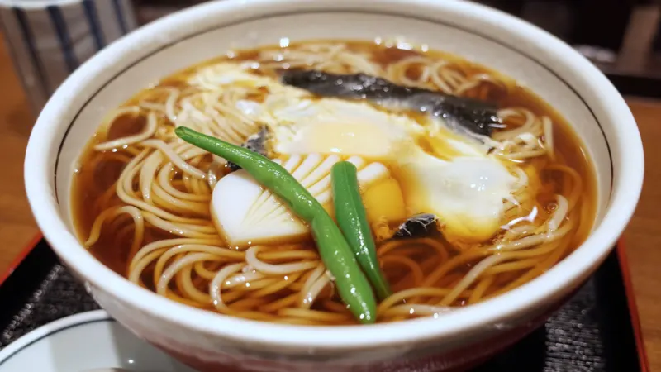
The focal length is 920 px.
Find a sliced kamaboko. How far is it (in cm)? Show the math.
Location: (268, 212)
Edges: (216, 223), (381, 164)
Size in pixels = sqrt((381 - 216)**2 + (223 - 164)**2) = 175 px
Real size ~ 5.5 cm
Distance from the camera = focal length * real size / size in pixels = 920 * 5.5 / 175 = 28.9 cm
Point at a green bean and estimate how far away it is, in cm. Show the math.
Location: (306, 212)
Edges: (183, 126), (374, 320)
Size in pixels = sqrt((374 - 183)**2 + (320 - 126)**2) = 272 px
Real size ~ 8.2 cm
Distance from the camera = focal length * real size / size in pixels = 920 * 8.2 / 272 = 27.7 cm
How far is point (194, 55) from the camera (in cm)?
36.8
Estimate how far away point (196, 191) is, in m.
0.31
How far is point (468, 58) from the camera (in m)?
0.37
